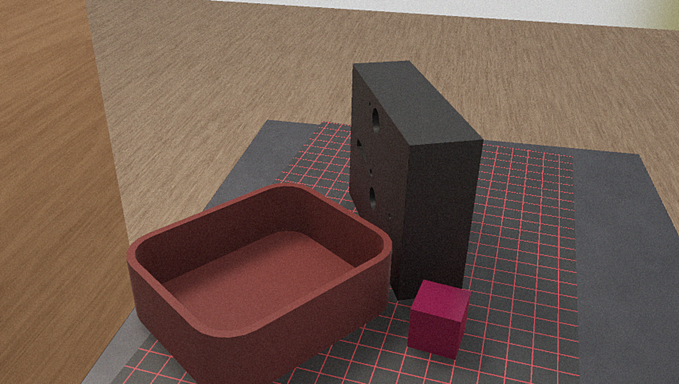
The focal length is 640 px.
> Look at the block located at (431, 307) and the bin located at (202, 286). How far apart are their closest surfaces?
3.3 cm
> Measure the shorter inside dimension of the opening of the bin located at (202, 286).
15.8 cm
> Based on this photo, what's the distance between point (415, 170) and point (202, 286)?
23.8 cm
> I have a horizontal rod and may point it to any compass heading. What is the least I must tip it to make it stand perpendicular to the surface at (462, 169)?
0 degrees
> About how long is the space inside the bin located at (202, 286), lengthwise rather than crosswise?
19.0 cm
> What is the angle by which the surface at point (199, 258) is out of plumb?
0 degrees
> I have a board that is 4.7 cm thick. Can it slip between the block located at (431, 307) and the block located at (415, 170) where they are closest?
No
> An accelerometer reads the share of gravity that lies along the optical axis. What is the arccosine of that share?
60 degrees
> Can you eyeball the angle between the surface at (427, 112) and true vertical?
90 degrees
